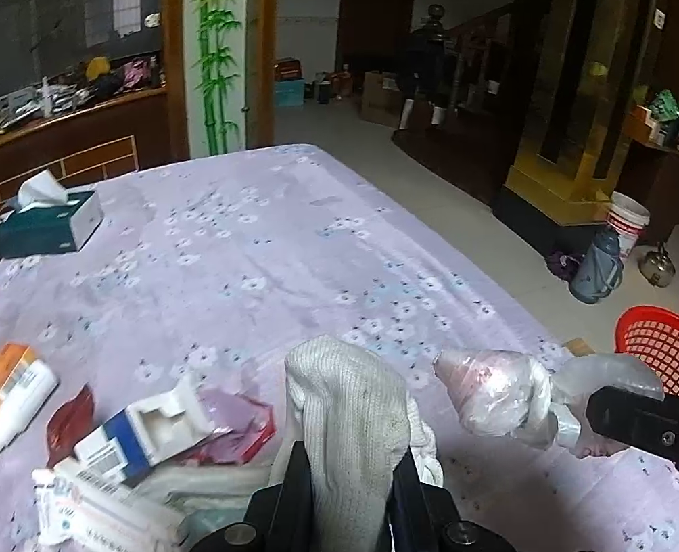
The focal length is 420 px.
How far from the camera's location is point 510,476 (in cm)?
25.6

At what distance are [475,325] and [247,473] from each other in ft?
0.855

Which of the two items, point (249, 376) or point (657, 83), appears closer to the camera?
point (249, 376)

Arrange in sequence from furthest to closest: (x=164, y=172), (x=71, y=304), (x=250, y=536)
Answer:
(x=164, y=172)
(x=71, y=304)
(x=250, y=536)

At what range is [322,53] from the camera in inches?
171.88

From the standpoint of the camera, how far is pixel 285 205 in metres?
0.579

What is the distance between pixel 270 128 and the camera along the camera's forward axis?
1.210m

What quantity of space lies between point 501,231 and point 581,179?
1.841 ft

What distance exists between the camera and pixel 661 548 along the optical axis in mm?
187

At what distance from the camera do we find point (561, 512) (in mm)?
229

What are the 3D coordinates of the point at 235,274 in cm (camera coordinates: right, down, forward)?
(-11.1, -0.3, 43.9)

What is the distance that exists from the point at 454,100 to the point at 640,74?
1779 mm

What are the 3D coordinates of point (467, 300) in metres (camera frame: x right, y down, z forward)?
(0.131, 0.023, 0.411)

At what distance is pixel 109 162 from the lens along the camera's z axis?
975 millimetres

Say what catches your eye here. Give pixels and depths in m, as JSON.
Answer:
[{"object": "white packet", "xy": [105, 504], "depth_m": 0.179}, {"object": "orange-white box", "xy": [6, 400], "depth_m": 0.253}, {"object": "blue-white carton", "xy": [138, 433], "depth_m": 0.188}, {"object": "lilac flowered tablecloth", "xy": [233, 274], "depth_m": 0.441}, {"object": "teal tissue box", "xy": [50, 221], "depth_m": 0.446}, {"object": "white knitted glove", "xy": [347, 429], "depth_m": 0.098}]

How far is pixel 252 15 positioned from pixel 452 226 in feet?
5.054

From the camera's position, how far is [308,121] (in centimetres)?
371.9

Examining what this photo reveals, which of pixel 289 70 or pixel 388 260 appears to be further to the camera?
pixel 289 70
